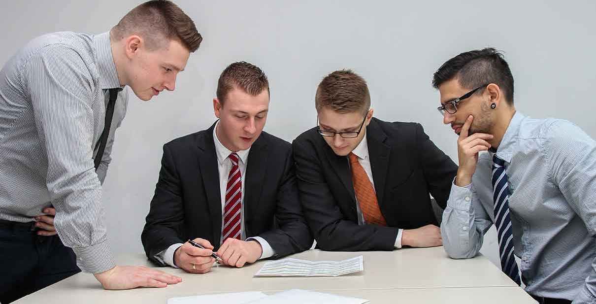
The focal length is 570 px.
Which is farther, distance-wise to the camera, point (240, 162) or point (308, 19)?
point (308, 19)

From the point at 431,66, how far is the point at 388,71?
252 mm

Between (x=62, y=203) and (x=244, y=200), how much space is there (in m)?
0.96

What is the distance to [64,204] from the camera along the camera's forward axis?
1.64 metres

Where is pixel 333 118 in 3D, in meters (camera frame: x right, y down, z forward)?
(0.14, -0.14, 2.31)

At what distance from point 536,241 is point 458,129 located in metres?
0.49

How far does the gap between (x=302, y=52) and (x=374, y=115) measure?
0.56m

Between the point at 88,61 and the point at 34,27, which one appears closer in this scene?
the point at 88,61

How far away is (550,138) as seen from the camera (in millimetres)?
1843

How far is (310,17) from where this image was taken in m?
3.31

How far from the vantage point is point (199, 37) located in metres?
1.98

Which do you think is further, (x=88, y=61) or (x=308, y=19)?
(x=308, y=19)

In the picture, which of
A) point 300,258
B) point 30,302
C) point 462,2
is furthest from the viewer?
point 462,2

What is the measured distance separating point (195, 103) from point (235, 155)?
0.98 metres

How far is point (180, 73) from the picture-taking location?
11.0 feet

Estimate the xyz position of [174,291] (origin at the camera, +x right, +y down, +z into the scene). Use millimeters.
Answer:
(-376, 426, 1722)

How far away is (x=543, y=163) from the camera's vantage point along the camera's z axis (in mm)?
1857

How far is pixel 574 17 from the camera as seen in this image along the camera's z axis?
324 centimetres

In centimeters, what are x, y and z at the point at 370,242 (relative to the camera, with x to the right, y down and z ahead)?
(29, 36, 227)

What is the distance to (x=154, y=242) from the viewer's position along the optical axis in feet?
7.21

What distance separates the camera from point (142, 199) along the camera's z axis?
3.41m

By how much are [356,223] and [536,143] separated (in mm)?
873

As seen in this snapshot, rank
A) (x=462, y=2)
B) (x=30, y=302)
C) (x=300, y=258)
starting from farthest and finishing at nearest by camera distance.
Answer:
(x=462, y=2), (x=300, y=258), (x=30, y=302)
